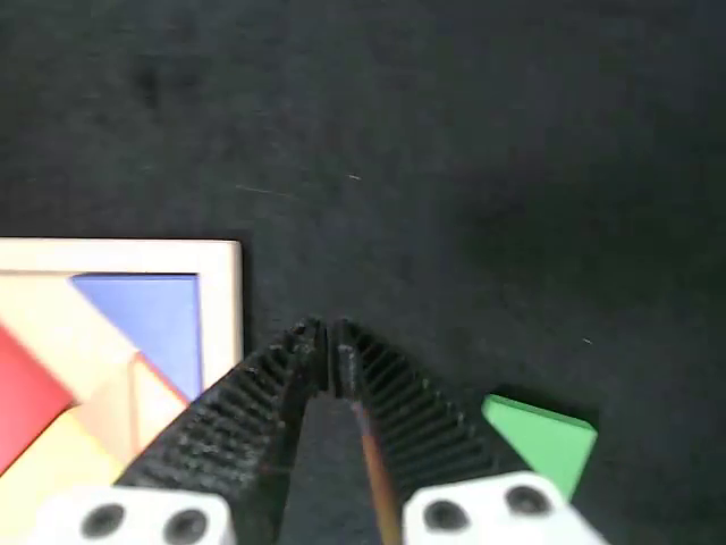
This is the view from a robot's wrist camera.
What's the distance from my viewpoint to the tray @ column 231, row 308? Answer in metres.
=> 0.178 m or so.
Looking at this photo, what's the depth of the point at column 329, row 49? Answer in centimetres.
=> Depth: 16.8 cm.
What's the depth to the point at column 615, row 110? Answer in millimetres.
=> About 164 mm from the camera.
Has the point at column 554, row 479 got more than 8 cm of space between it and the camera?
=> Yes
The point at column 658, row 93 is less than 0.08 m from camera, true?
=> No
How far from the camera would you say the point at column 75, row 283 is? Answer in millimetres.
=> The depth is 181 mm.
